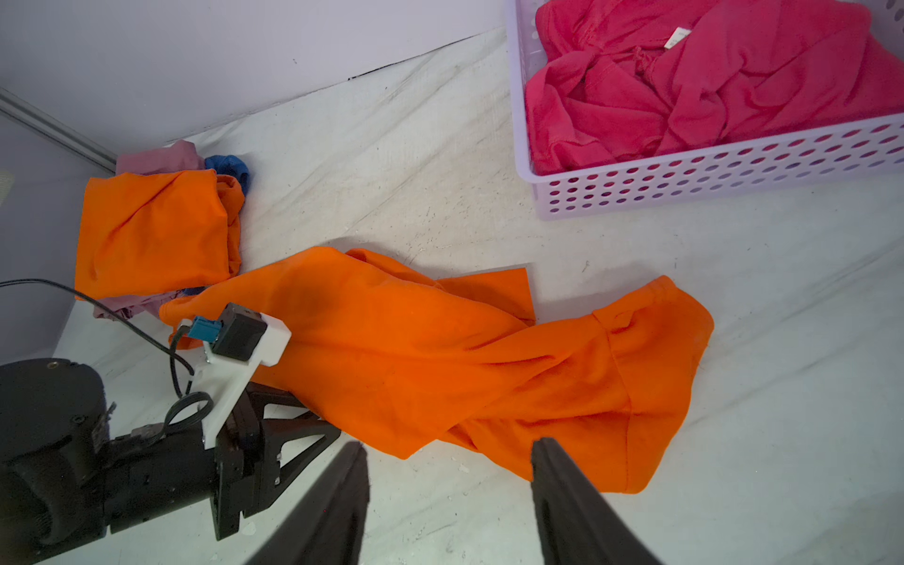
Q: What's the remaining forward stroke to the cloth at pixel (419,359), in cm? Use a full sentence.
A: The axial distance from the jaws to the cloth at pixel (419,359) is 17 centimeters.
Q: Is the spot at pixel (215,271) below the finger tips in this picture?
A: No.
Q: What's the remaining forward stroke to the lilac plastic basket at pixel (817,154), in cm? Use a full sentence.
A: The axial distance from the jaws to the lilac plastic basket at pixel (817,154) is 19 centimeters.
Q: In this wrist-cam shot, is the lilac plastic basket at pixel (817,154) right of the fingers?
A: Yes
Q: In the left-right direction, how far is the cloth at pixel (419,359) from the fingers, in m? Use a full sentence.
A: Centering the tool tip on the cloth at pixel (419,359) calls for a sideways translation of 0.03 meters left.
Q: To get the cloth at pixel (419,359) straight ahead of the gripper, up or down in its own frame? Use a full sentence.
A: In the gripper's own frame, pointing straight at the cloth at pixel (419,359) requires the gripper to move down.
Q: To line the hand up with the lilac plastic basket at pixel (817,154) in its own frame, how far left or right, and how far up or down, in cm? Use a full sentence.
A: To center the lilac plastic basket at pixel (817,154) on the tool axis, the gripper moves 27 centimeters right and 6 centimeters up.
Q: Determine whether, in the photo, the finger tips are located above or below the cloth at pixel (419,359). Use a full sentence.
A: The finger tips appear below the cloth at pixel (419,359) in the photo.
